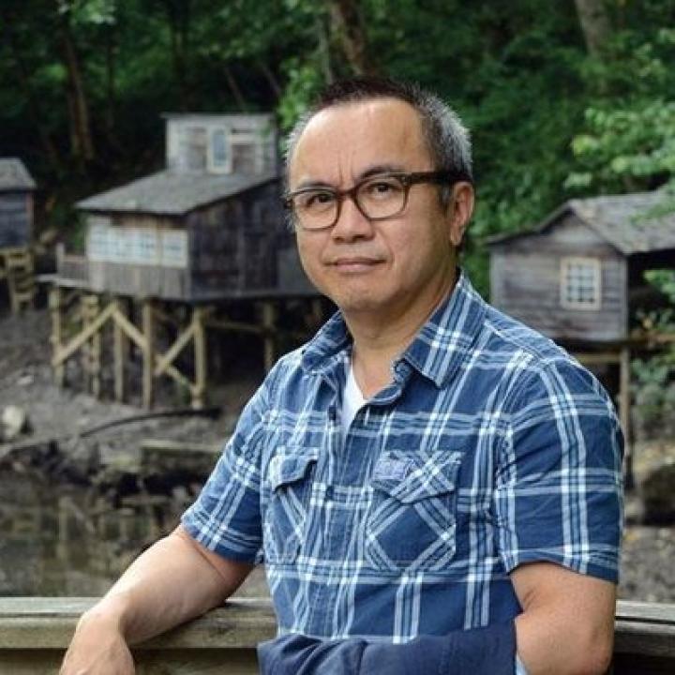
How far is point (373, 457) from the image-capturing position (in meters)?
3.07

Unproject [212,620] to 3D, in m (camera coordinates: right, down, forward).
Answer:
(-0.22, 0.50, 3.49)

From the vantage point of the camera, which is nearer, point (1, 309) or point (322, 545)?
point (322, 545)

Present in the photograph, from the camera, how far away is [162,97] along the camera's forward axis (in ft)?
141

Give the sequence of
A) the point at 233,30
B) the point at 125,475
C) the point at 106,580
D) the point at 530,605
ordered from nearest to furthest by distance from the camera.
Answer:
1. the point at 530,605
2. the point at 106,580
3. the point at 125,475
4. the point at 233,30

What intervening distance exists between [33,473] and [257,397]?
93.7 ft

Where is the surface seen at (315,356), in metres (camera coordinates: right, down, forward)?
(-0.04, 0.03, 3.26)

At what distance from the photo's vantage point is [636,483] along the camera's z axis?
2230cm

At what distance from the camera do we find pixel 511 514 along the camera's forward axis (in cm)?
291

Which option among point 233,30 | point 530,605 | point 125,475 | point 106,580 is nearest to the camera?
point 530,605

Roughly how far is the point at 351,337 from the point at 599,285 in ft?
74.4

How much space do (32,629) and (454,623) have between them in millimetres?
918

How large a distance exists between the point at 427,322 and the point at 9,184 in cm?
3739

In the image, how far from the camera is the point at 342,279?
10.4 ft

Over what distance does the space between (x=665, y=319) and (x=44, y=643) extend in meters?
19.2

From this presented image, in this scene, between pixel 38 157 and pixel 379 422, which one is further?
pixel 38 157

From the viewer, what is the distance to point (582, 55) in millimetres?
28094

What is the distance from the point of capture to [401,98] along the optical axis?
3.17 m

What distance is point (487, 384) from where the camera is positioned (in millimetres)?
3008

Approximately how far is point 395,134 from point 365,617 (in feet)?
2.49

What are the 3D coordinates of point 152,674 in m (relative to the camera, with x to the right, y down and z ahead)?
(-0.33, 0.60, 3.52)

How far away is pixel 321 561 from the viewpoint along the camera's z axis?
3086 mm

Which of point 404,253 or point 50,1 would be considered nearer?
point 404,253
